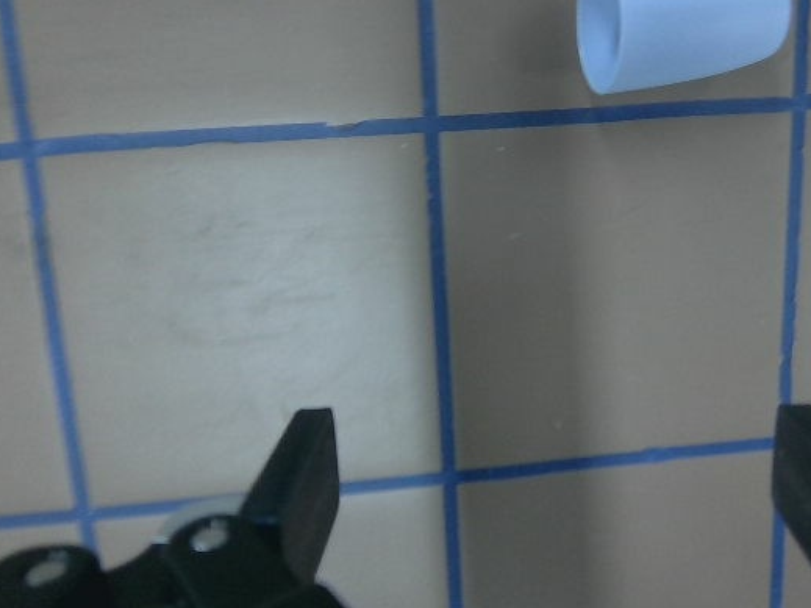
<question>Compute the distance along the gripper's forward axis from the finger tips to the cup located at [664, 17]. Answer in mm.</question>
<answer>256 millimetres</answer>
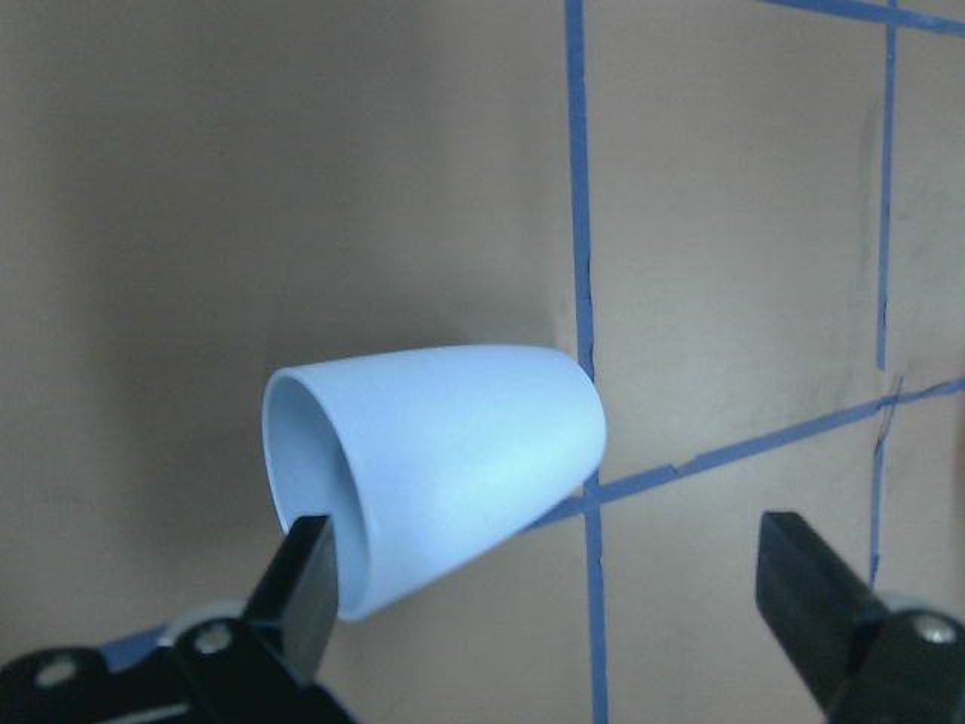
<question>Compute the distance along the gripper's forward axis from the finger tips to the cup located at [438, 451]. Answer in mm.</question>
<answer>54 millimetres</answer>
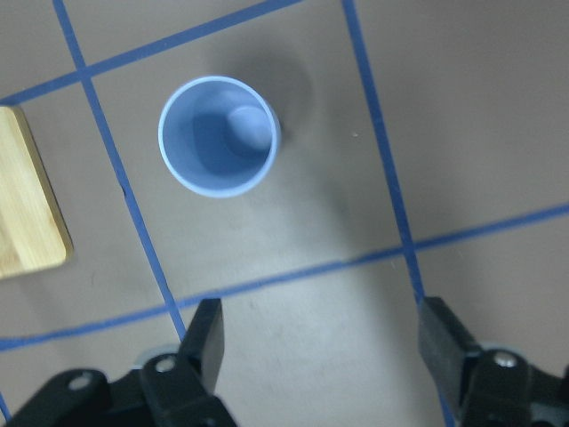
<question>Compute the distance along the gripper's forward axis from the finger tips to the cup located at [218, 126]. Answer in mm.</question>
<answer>221 millimetres</answer>
